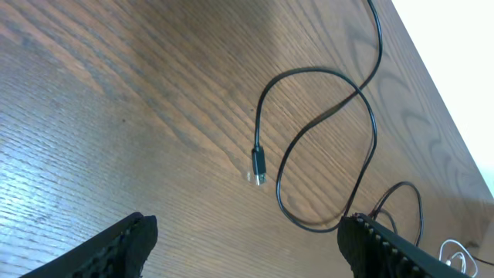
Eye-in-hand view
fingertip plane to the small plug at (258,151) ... 19 cm.
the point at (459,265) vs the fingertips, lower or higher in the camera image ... Lower.
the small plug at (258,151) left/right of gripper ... Right.
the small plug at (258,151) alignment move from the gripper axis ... Right: 1 cm and down: 7 cm.
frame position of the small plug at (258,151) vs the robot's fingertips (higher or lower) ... Higher.
